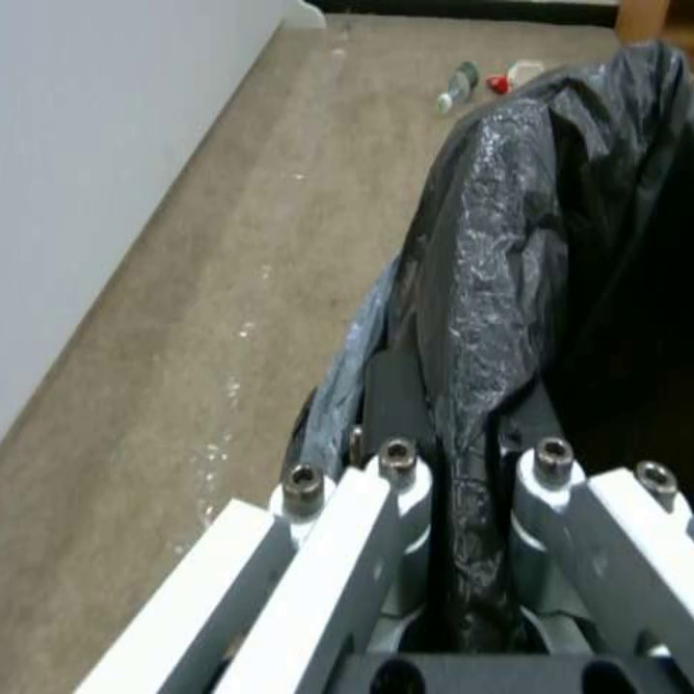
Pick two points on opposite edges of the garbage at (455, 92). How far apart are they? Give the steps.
Real size ≈ 15.2 cm
Edge pixels: (442, 114), (474, 64)
Apparent size = √((474 - 442)² + (114 - 64)²) = 59 px
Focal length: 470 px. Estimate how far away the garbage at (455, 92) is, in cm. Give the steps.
Distance = focal length × real size / apparent size = 470 × 15.2 / 59 = 121.1 cm
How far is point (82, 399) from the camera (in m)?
0.629
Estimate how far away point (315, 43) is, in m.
1.410
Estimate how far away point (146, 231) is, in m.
0.847
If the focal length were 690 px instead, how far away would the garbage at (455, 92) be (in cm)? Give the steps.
Distance = focal length × real size / apparent size = 690 × 15.2 / 59 = 177.8 cm
